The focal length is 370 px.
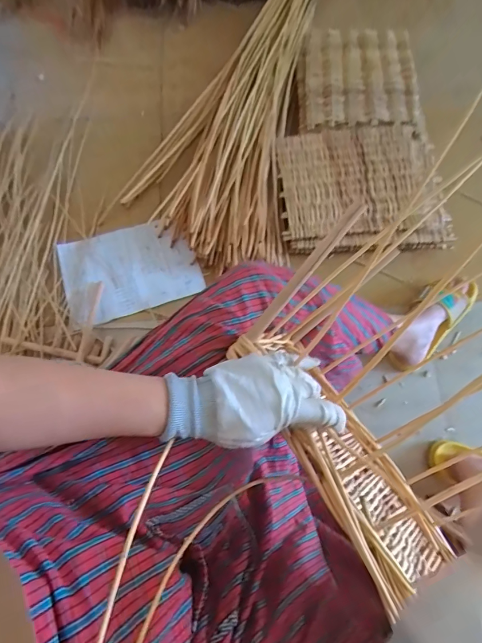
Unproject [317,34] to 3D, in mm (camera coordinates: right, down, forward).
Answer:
(199, -745, 973)

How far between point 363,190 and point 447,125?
1.528 ft

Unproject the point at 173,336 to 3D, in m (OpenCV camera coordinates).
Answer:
(-0.083, 0.019, 0.461)

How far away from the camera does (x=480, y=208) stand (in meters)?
0.870

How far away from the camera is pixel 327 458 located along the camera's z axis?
377 mm

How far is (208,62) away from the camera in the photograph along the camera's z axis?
1064 millimetres

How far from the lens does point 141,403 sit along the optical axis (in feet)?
1.130

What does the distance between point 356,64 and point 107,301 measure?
33.90 inches

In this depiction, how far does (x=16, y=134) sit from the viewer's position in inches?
37.66

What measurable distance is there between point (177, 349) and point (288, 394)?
6.27 inches

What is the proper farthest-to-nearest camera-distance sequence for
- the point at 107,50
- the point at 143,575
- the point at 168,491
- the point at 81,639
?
the point at 107,50
the point at 168,491
the point at 143,575
the point at 81,639

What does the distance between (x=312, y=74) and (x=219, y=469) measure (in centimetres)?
96.2

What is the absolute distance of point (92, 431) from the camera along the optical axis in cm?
34.0

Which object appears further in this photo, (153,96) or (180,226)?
(153,96)

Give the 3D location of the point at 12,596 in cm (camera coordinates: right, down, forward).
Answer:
(-13.0, 15.7, 21.3)

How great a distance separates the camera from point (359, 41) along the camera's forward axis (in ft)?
3.118

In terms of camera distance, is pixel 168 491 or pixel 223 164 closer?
pixel 168 491

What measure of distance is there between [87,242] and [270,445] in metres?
0.647

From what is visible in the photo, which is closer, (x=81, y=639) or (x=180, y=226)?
(x=81, y=639)

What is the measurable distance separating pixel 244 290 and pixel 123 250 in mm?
541

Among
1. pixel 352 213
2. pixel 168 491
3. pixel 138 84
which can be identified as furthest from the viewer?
pixel 138 84

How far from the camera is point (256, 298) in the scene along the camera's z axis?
478 millimetres

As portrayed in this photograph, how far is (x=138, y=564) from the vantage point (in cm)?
34.3
